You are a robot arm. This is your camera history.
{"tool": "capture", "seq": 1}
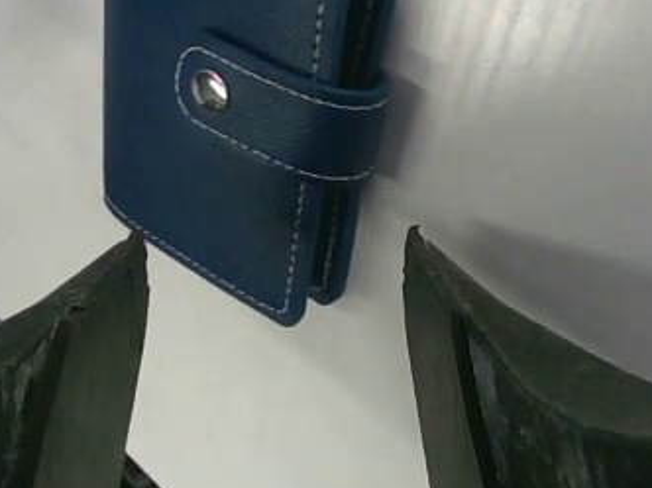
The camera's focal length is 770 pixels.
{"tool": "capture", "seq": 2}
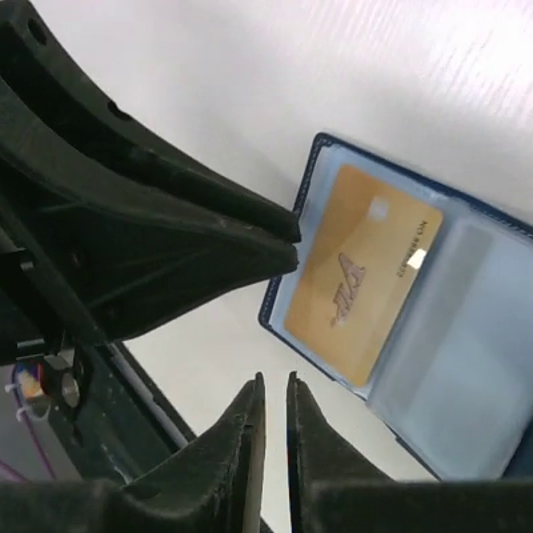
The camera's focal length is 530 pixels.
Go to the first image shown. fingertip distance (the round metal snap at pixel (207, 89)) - 3.9 centimeters
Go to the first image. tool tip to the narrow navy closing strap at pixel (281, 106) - 2.9 centimeters
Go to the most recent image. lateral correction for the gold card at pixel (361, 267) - Right by 3.4 centimeters
